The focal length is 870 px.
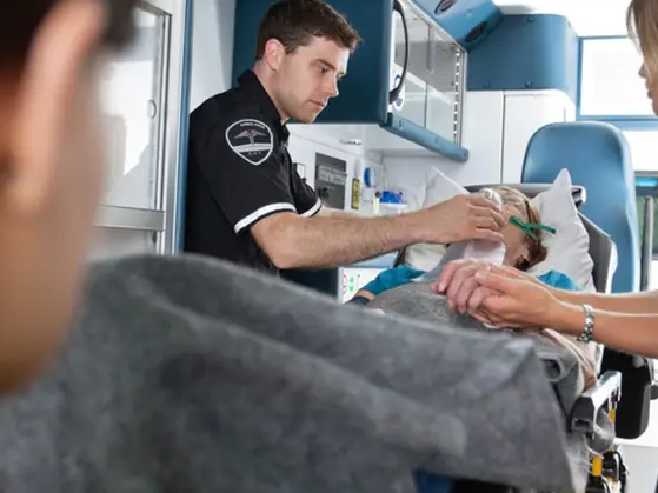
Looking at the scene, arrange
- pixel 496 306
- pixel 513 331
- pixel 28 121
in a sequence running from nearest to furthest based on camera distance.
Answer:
1. pixel 28 121
2. pixel 496 306
3. pixel 513 331

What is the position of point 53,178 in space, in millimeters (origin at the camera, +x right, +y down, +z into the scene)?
(-96, -24, 311)

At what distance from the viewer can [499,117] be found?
5.40 metres

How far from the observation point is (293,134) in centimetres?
375

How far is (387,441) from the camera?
54cm

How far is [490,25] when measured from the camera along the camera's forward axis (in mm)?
5383

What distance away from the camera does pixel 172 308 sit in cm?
53

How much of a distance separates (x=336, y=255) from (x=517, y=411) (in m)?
1.65

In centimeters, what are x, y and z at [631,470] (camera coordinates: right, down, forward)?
(134, 99, 379)

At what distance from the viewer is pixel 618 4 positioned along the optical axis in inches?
201

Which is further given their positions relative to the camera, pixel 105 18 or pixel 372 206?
pixel 372 206

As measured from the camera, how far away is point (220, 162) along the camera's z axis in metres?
2.18

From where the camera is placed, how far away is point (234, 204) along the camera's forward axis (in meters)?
2.16

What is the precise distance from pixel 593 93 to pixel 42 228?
19.4ft

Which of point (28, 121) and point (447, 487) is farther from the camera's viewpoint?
point (447, 487)

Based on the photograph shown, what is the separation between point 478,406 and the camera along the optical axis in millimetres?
596

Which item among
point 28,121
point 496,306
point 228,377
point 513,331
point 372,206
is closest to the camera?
point 28,121

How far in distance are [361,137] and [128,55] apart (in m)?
4.00

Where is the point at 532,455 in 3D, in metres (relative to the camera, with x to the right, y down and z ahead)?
(0.14, 0.15, 0.61)

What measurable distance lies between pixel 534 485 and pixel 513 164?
4.93 metres

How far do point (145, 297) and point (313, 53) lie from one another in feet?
6.54

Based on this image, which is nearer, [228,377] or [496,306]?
[228,377]

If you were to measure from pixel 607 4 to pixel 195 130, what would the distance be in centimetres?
367
